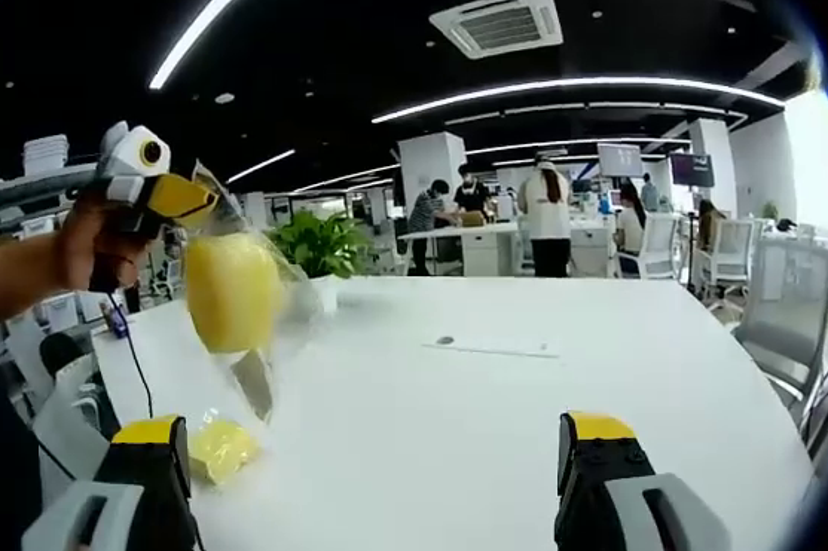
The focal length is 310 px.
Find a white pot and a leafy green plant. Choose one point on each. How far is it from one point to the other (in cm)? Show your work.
White pot: pixel (327, 287), depth: about 93.3 cm
Leafy green plant: pixel (327, 247), depth: about 88.3 cm
Offset across the image: about 11.5 cm
Depth offset = 93.3 - 88.3 = 5.0 cm
Distance = sqrt(offset across the image^2 + depth offset^2) = sqrt(11.5^2 + 5.0^2) = 12.5 cm
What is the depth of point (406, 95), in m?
3.58
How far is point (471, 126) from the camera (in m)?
5.03
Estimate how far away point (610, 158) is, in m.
2.23
